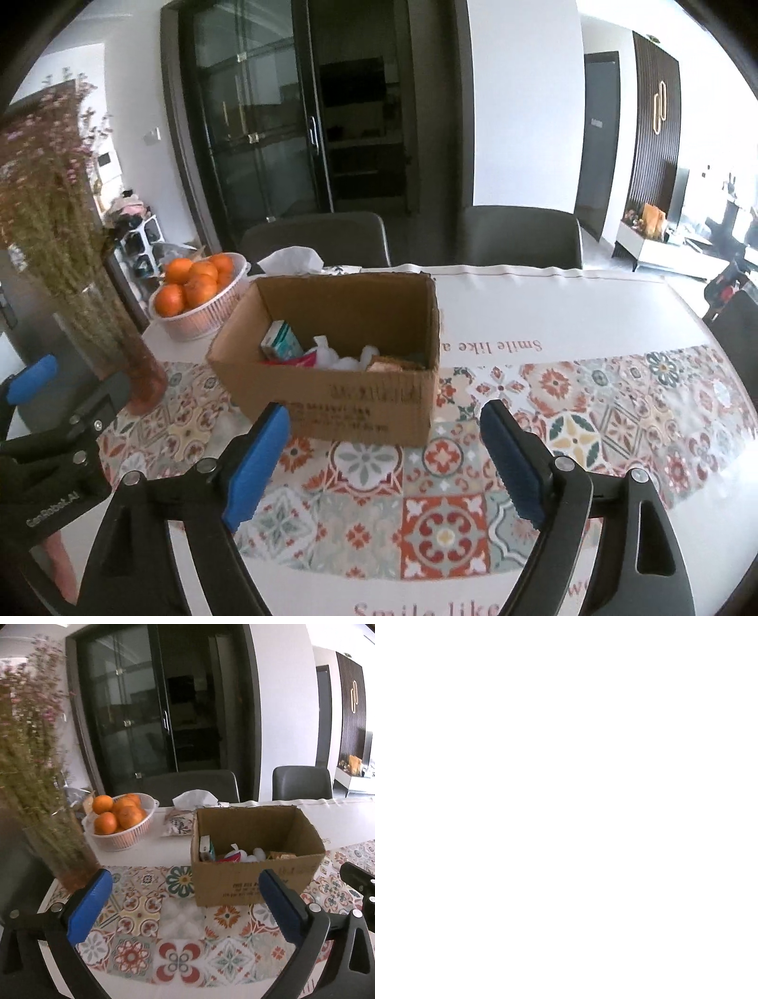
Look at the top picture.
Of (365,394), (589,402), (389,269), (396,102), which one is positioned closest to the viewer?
(365,394)

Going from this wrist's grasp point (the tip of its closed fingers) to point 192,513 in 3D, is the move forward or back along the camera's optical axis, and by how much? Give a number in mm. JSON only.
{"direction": "back", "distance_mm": 78}

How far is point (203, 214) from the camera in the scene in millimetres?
1420

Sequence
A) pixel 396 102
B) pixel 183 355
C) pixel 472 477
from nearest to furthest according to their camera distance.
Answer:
pixel 472 477, pixel 183 355, pixel 396 102

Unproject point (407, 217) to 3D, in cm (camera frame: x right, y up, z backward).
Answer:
(14.4, 64.9, -164.5)

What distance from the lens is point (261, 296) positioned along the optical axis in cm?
37.9

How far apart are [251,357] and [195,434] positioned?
167 mm

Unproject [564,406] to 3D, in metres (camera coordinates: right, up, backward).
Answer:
(0.259, -0.114, -0.349)

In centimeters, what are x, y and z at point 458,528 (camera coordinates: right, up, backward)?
(8.1, -21.8, -25.2)

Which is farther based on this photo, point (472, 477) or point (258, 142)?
point (258, 142)

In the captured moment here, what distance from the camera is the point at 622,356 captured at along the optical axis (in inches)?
15.62

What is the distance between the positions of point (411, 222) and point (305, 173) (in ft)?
2.232

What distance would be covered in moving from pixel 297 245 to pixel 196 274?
0.254m

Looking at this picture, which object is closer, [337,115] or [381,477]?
[381,477]

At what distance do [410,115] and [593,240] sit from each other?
234.7cm

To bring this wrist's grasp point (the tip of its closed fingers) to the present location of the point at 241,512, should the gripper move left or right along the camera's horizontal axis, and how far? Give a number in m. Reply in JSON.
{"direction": "left", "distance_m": 0.041}

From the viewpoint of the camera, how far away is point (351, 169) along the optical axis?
1454 mm

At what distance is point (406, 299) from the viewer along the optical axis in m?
0.361

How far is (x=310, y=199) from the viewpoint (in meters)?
1.452

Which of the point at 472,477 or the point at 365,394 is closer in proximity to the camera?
the point at 365,394

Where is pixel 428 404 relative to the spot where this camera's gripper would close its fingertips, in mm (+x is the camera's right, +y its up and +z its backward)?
(40, -35, -132)

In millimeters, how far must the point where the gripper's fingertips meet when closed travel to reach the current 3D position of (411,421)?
169

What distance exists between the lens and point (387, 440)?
32.6 cm

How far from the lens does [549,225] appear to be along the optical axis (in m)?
0.648

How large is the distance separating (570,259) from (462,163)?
80.9cm

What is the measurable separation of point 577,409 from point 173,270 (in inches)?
32.86

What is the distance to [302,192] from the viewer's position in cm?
142.8
